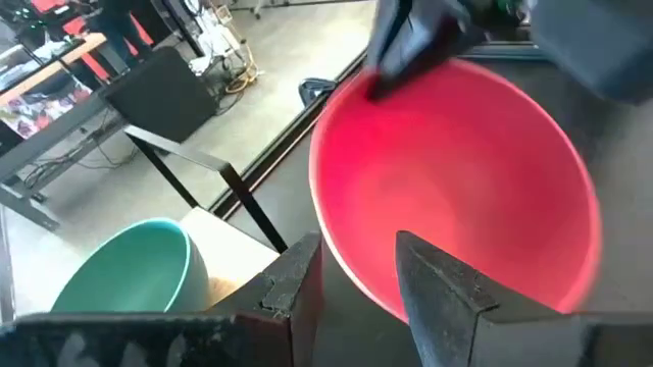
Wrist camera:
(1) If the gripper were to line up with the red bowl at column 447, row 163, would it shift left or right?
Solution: right
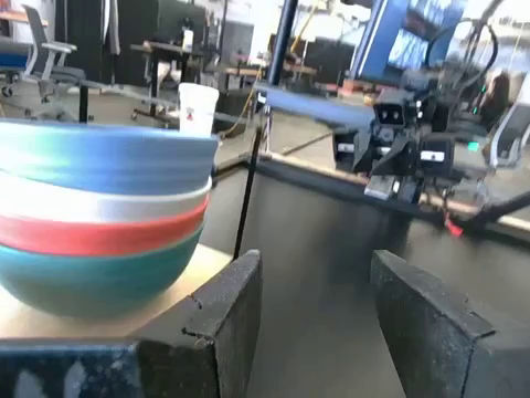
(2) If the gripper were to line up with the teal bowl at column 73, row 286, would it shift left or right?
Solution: left
